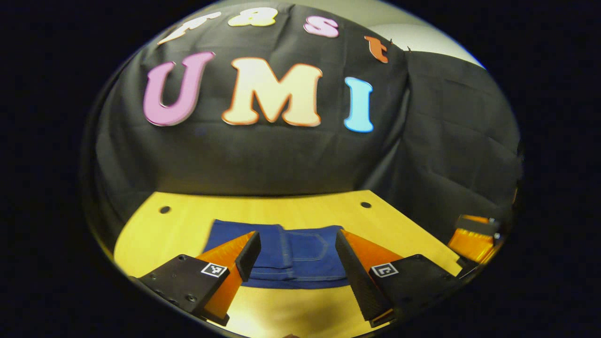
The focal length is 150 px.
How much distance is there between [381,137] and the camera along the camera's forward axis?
27.07 inches

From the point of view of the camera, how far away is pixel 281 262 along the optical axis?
28.0cm

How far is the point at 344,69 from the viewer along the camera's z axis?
1.557 feet

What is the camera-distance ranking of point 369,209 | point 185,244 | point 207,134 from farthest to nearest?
point 369,209, point 207,134, point 185,244

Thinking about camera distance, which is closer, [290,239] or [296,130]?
[290,239]

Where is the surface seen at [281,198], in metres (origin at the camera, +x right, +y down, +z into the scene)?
(-0.081, 0.136, 0.653)

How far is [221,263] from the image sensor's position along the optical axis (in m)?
0.074

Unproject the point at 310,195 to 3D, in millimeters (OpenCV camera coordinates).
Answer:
(47, 128, 708)

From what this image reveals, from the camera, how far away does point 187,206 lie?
18.10 inches

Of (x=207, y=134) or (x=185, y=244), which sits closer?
(x=185, y=244)

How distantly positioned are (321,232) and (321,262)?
11.4 centimetres

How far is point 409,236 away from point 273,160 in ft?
2.022

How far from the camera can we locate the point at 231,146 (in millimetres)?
483

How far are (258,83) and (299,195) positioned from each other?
0.558 m

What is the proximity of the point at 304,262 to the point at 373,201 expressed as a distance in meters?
0.527

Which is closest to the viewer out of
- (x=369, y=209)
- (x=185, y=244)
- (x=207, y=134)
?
(x=185, y=244)

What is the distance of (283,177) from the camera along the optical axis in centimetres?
60.6

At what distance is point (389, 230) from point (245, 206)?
0.564m

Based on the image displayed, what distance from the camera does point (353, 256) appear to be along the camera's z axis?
90mm

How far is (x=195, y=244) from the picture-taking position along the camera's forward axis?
0.297 meters

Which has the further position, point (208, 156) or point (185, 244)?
point (208, 156)

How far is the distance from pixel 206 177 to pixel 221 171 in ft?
0.239

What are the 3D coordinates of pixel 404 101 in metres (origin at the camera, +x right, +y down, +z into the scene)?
(0.636, -0.489, 0.662)
